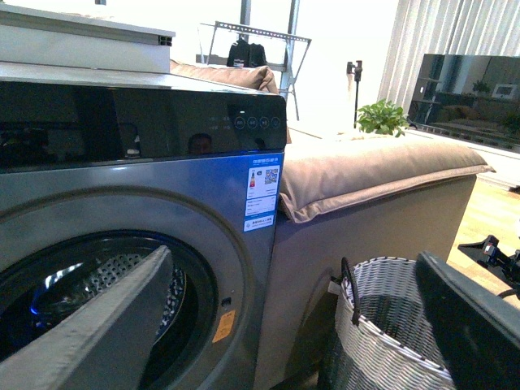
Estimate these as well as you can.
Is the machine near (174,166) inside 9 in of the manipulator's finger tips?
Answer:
no
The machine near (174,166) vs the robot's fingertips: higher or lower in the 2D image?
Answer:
higher
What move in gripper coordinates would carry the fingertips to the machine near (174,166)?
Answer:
4.7 in to the left, 4.1 in down, 11.9 in forward
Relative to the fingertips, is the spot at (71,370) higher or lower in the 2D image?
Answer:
lower
